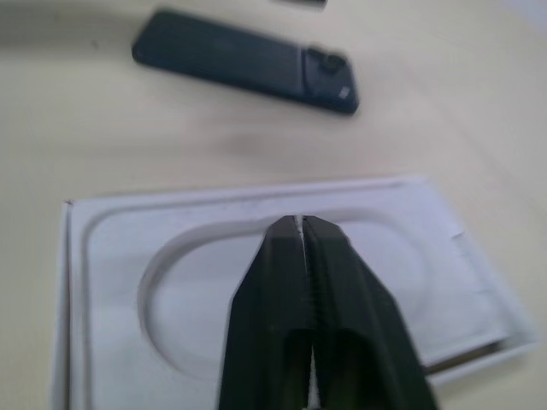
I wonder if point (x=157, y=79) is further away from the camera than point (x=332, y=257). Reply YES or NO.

YES

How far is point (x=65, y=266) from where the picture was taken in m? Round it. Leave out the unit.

0.12

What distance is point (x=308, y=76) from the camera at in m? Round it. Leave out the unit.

0.25

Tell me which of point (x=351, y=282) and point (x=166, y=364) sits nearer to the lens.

point (x=351, y=282)

